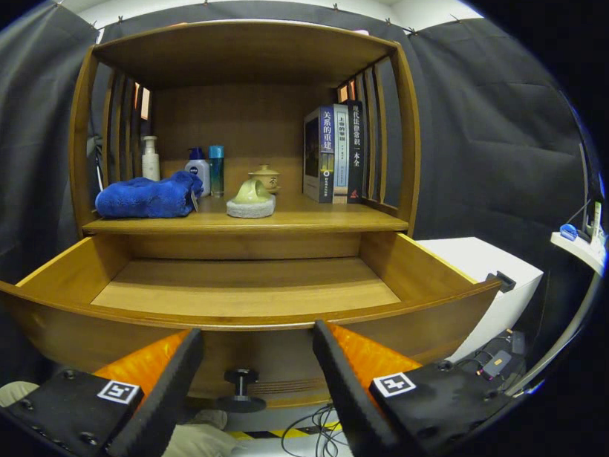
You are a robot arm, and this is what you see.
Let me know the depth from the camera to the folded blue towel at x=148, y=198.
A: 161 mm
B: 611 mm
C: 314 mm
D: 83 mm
C
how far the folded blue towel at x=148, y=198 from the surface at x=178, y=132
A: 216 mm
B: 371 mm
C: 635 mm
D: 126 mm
B
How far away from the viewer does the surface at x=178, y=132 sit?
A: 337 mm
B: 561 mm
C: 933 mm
B
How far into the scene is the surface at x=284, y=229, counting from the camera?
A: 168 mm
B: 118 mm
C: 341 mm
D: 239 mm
C
